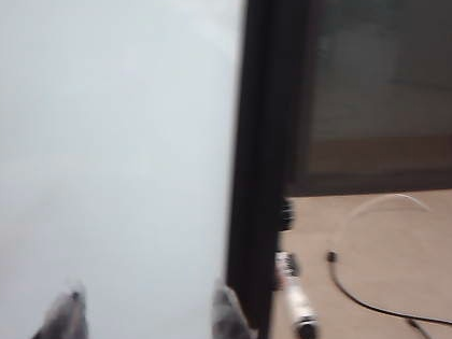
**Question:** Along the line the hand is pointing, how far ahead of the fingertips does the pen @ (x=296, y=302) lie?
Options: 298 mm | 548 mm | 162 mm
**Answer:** 162 mm

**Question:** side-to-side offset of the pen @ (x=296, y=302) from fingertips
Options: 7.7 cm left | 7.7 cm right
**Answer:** 7.7 cm right

